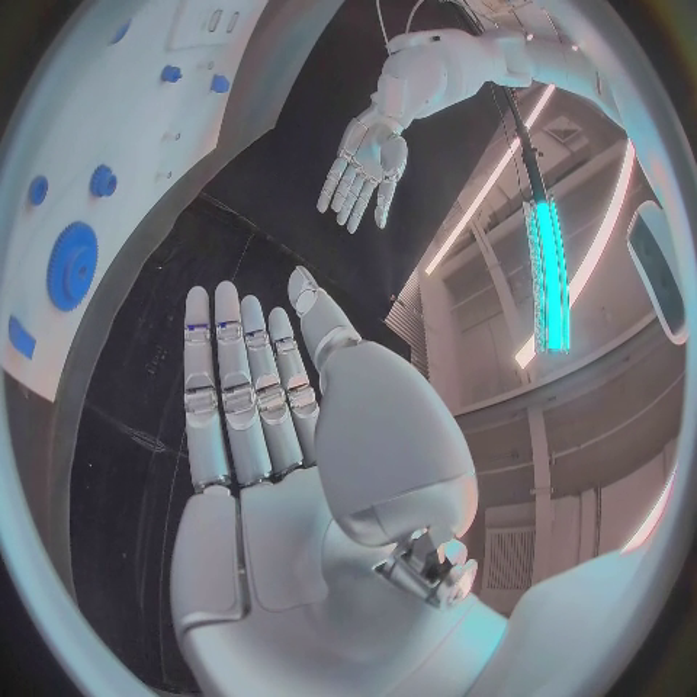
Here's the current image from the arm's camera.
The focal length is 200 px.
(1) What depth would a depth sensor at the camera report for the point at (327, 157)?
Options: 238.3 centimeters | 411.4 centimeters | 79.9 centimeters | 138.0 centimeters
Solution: 79.9 centimeters
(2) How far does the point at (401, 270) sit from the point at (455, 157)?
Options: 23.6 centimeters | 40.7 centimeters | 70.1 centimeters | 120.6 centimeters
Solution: 70.1 centimeters
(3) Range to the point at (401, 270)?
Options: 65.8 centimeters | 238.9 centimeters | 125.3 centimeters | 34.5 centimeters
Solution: 125.3 centimeters
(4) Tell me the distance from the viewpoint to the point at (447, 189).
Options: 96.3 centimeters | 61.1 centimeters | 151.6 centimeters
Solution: 96.3 centimeters
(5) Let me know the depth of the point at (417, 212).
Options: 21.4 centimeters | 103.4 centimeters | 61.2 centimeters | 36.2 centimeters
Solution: 103.4 centimeters
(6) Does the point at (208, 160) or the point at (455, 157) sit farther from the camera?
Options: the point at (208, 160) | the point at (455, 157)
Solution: the point at (455, 157)
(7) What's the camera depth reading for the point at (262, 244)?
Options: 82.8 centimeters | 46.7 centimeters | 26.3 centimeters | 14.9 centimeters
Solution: 82.8 centimeters
